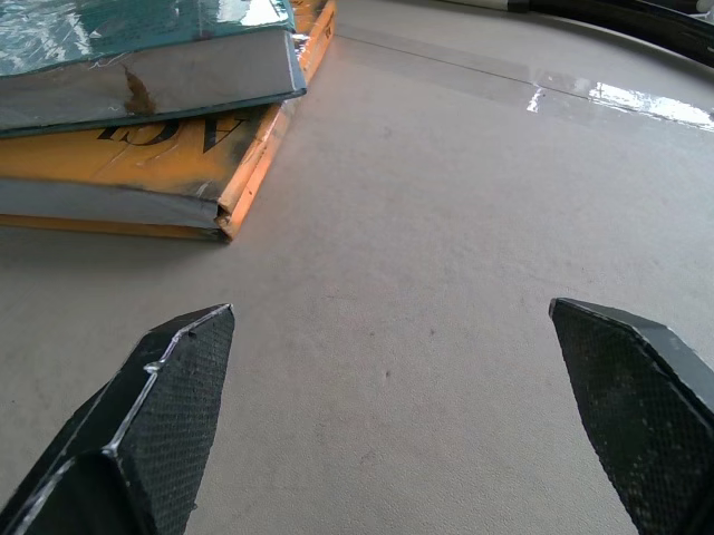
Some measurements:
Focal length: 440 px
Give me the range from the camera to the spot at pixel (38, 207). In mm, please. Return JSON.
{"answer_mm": 189}

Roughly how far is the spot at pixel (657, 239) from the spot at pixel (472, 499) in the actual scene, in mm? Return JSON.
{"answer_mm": 146}

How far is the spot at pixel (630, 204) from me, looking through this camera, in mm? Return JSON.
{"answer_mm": 209}

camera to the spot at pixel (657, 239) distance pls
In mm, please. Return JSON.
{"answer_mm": 195}

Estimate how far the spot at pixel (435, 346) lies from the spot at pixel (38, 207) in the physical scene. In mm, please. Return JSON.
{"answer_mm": 177}

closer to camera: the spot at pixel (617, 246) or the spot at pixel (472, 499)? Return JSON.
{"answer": "spot at pixel (472, 499)"}

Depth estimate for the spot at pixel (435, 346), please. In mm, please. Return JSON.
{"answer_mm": 161}

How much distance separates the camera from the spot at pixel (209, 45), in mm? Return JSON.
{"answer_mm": 187}

